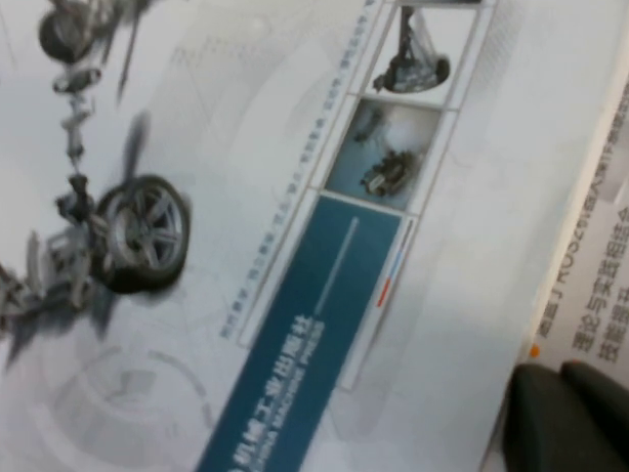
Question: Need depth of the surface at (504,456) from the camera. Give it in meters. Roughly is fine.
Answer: 0.12

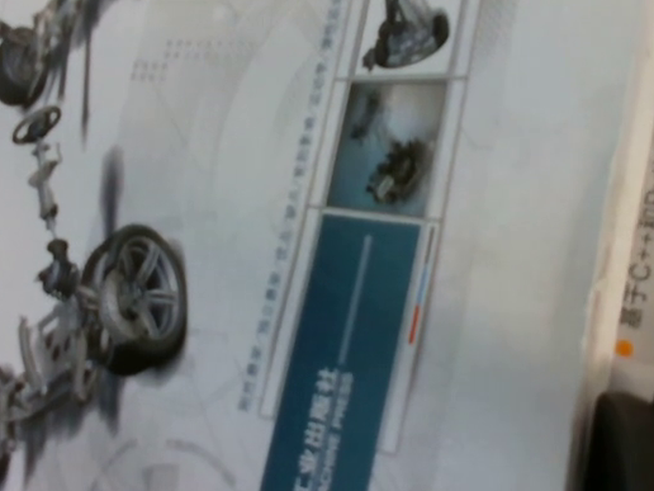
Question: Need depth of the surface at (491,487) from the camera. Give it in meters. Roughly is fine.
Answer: 0.12

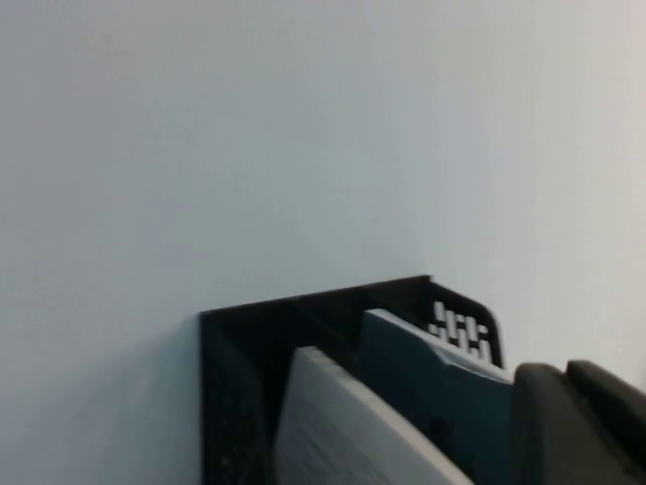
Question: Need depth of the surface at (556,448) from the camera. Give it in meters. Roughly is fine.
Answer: 0.08

